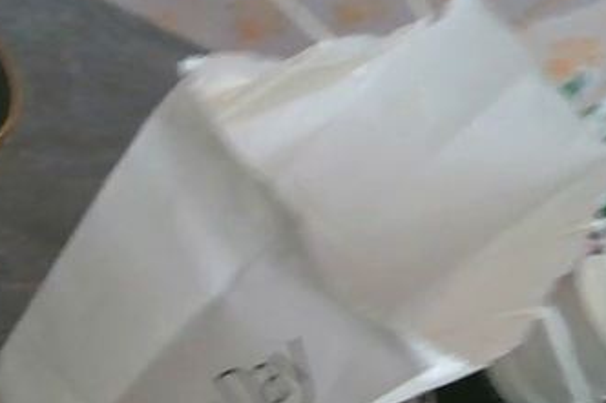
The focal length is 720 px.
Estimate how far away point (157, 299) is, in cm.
25.3
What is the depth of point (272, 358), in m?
0.231
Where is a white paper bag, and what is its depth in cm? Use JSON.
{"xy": [265, 296], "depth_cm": 22.2}
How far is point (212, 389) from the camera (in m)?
0.256
